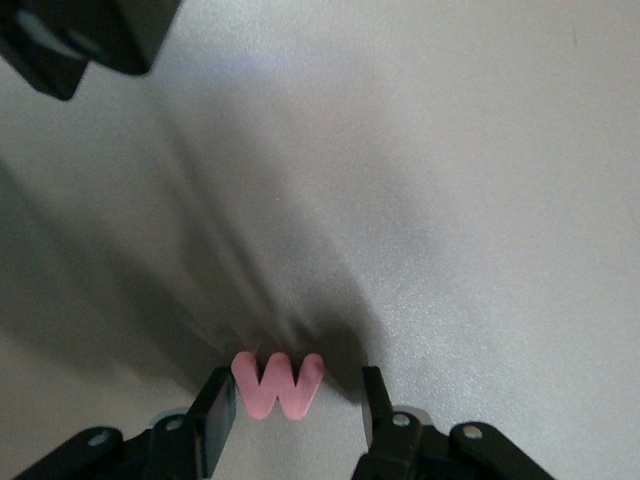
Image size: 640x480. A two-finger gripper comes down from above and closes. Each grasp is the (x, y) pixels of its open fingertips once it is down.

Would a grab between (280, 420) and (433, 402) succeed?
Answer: No

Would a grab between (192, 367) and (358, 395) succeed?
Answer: Yes

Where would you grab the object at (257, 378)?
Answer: [[279, 327], [279, 434]]

